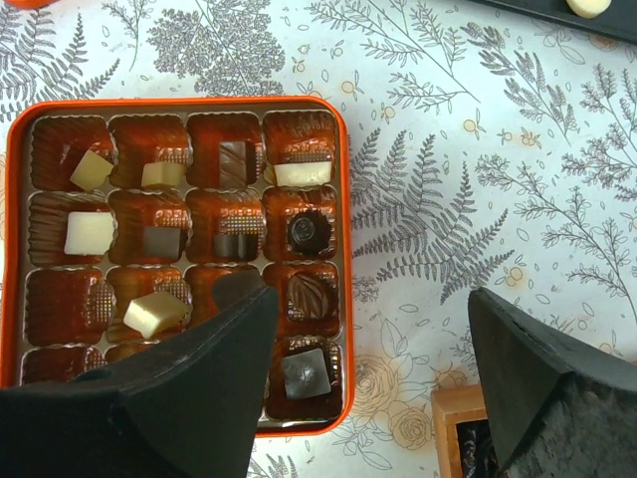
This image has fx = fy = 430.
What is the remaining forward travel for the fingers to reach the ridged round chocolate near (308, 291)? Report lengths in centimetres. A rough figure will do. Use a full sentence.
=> The gripper's remaining advance to be level with the ridged round chocolate near (308, 291) is 7 centimetres.
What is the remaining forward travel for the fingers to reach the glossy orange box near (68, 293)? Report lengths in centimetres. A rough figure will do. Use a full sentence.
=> The gripper's remaining advance to be level with the glossy orange box near (68, 293) is 6 centimetres.
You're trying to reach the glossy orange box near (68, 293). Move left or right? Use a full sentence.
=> Relative to the end effector, the glossy orange box near (68, 293) falls on the left.
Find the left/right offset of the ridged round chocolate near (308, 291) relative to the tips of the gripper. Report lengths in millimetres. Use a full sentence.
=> The left/right displacement of the ridged round chocolate near (308, 291) relative to the tool tip is 41 millimetres to the left.
